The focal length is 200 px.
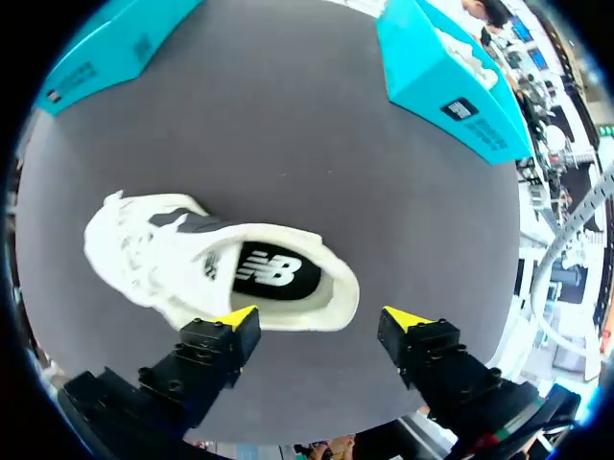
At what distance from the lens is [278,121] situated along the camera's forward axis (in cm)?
21.1

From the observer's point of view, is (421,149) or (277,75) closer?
(277,75)

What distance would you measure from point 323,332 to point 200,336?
7.87 inches

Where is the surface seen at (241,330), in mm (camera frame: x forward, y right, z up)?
(88, -40, -47)

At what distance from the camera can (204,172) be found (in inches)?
7.46

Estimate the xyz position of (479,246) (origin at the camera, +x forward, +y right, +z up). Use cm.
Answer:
(34.3, 34.7, -2.4)

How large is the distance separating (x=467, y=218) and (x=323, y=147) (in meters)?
0.312

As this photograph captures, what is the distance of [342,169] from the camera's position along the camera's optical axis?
0.780 feet

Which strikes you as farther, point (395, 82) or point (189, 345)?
point (395, 82)

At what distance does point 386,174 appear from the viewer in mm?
258

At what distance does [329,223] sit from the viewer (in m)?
0.236

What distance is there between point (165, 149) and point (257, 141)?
11.7 cm

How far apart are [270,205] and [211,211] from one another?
66 mm

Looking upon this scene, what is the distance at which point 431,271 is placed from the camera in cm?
29.2

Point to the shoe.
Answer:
(183, 258)

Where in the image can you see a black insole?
(273, 273)

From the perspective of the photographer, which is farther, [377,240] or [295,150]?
[377,240]

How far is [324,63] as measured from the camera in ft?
0.732

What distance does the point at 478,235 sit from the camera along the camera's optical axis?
0.340m
